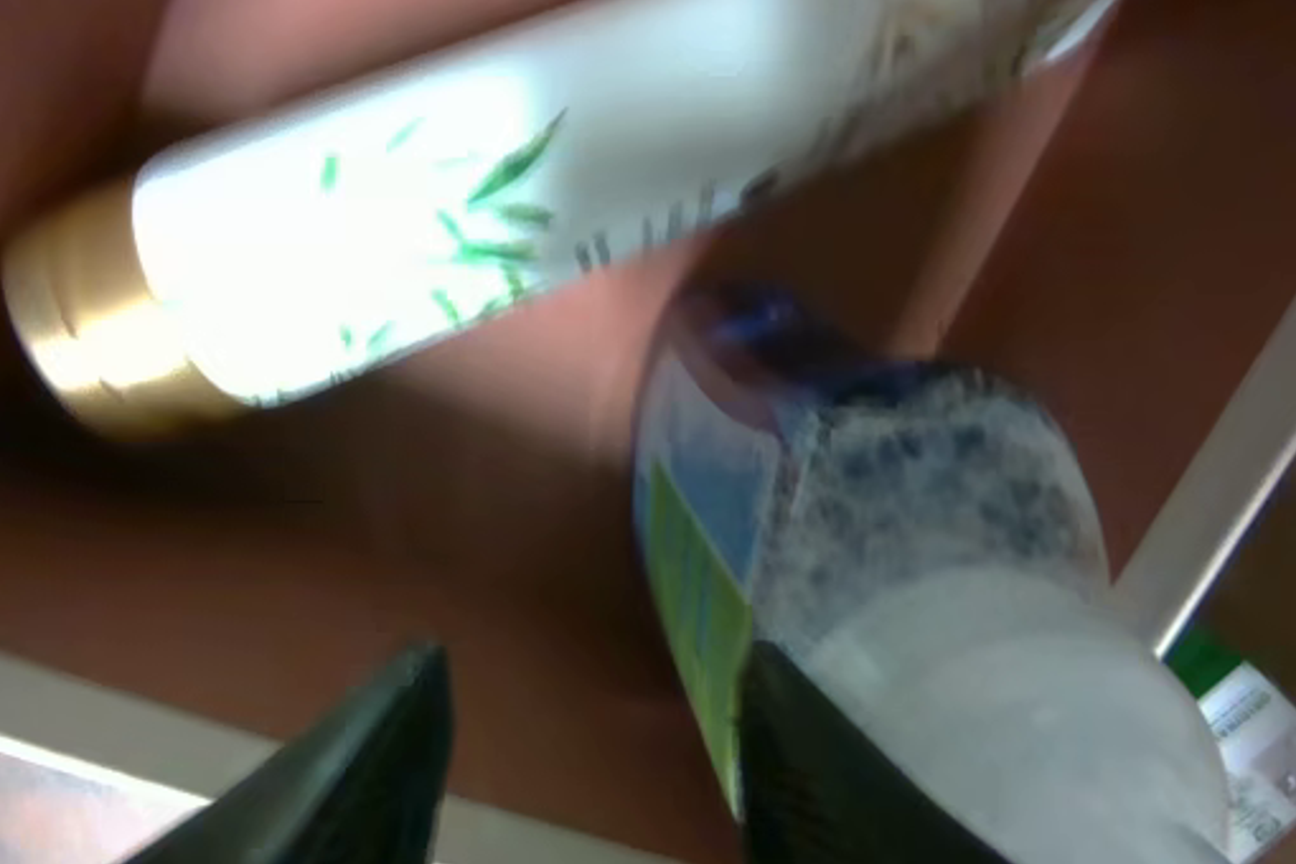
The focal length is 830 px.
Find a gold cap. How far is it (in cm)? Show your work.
Position in the image: (95, 331)
Edge pixels: (51, 215), (164, 434)
Span in pixels = √((164 − 51)² + (434 − 215)²) = 246 px
Physical span ≈ 4.2 cm
Distance = focal length × physical span ÷ span in pixels = 830 × 4.2 ÷ 246 = 14.2 cm
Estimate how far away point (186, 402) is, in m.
0.146
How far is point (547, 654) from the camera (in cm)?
17.9
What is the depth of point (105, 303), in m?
0.136
